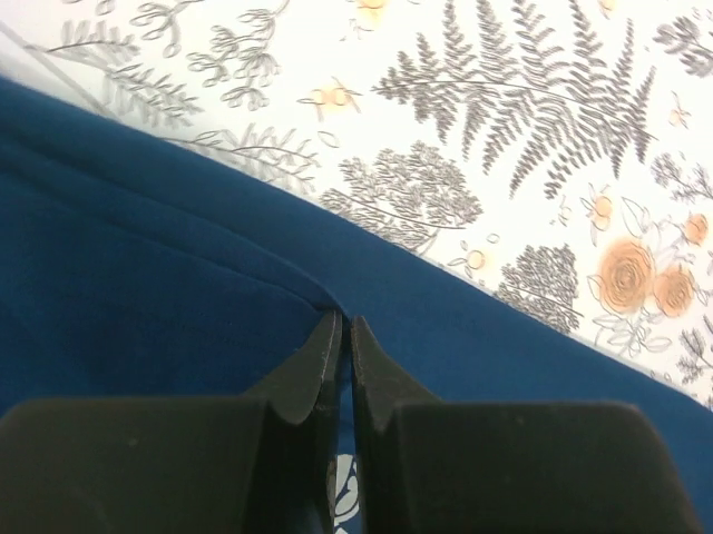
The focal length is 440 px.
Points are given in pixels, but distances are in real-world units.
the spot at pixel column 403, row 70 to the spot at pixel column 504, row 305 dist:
11.5 centimetres
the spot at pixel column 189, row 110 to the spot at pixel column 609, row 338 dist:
23.8 centimetres
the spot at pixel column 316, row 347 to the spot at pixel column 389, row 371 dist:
2.3 centimetres
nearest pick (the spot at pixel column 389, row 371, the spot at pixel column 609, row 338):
The spot at pixel column 389, row 371
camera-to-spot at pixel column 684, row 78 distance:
23.2 centimetres
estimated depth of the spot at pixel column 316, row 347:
10.8 centimetres
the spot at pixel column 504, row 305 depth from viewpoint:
20.7 centimetres
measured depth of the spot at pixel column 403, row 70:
18.3 centimetres
